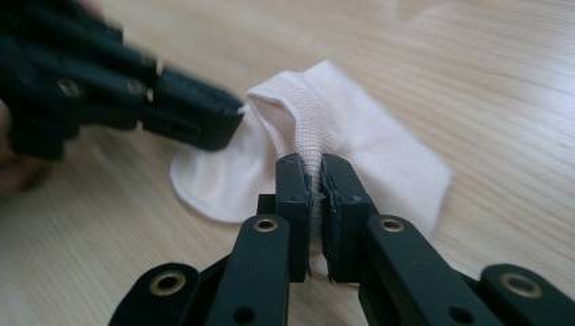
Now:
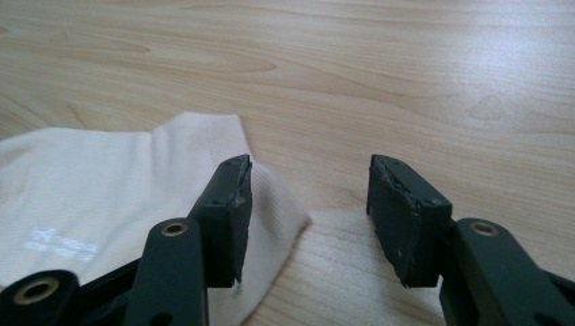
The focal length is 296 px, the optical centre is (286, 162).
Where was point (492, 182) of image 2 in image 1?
out of view
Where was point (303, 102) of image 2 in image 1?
out of view
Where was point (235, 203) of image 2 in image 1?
on the gripper
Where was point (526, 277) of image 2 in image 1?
on the gripper
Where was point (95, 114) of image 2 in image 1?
out of view
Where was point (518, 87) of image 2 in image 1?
out of view
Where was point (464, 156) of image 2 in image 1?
out of view
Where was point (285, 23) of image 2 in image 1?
out of view
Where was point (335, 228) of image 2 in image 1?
out of view
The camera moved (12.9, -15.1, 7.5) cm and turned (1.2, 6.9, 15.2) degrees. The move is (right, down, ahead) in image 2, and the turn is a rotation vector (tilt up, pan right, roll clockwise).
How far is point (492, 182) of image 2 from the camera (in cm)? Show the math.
Match in image 1: out of view, so can't triangulate
Depth ≈ 10.8 cm
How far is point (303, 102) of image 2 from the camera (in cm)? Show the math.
Match in image 1: out of view, so can't triangulate
Depth ≈ 14.8 cm
